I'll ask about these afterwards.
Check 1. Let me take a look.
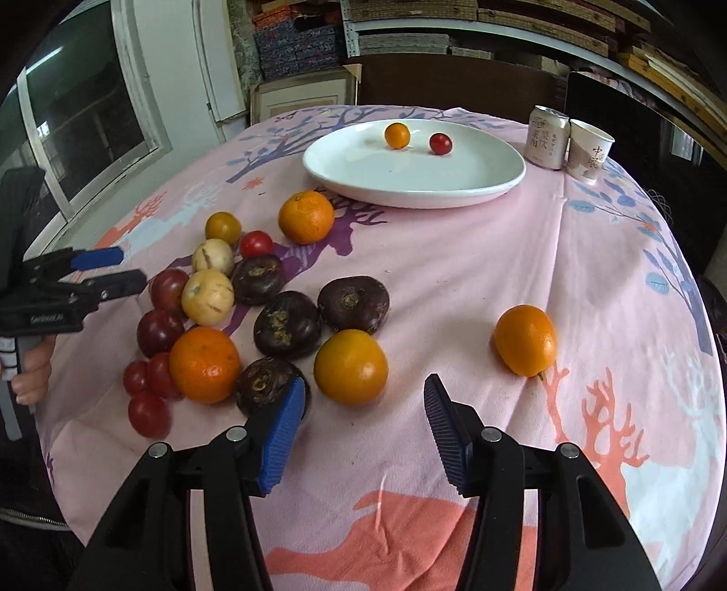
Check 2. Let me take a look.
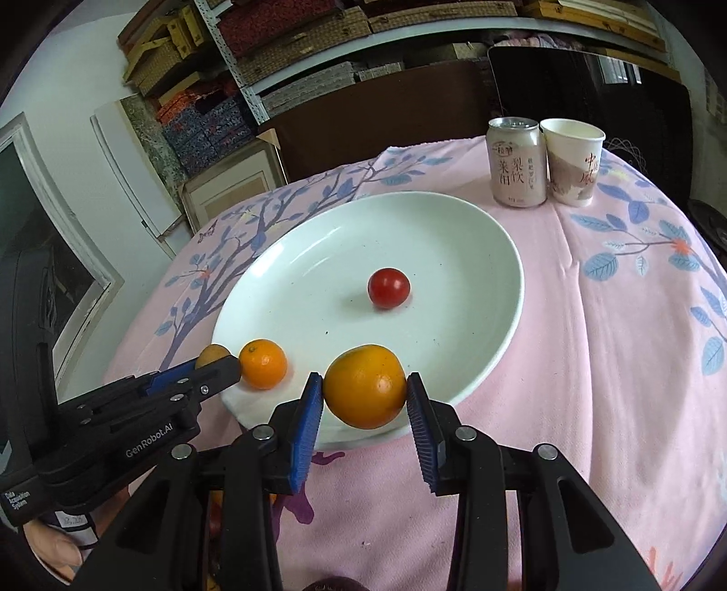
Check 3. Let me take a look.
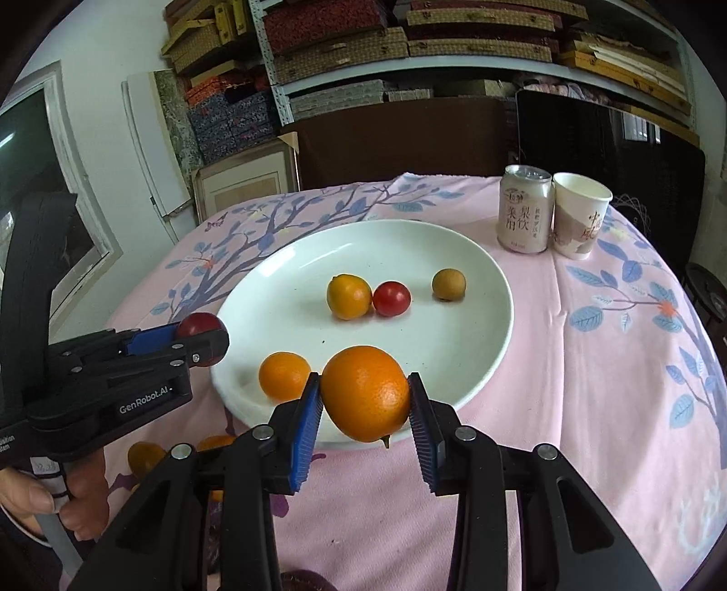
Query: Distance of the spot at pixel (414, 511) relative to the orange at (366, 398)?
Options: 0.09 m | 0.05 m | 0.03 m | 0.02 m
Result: 0.09 m
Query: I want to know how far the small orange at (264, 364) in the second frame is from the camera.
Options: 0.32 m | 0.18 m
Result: 0.18 m
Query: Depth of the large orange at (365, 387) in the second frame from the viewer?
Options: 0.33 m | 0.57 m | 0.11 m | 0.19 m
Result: 0.11 m
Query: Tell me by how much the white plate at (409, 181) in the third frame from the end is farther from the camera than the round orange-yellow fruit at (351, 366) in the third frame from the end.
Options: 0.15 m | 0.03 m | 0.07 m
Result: 0.15 m
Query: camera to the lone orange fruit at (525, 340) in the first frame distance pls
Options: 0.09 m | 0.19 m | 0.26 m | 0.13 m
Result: 0.13 m
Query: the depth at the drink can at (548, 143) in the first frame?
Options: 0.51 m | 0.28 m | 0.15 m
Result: 0.28 m
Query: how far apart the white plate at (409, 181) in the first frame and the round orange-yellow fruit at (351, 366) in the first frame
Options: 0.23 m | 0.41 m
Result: 0.23 m
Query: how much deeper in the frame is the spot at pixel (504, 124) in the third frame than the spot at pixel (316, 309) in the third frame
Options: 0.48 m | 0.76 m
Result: 0.48 m
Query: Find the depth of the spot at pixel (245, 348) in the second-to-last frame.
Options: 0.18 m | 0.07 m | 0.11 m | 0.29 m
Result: 0.18 m
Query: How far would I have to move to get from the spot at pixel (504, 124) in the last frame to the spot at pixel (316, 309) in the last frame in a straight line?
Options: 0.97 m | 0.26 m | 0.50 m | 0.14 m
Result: 0.97 m
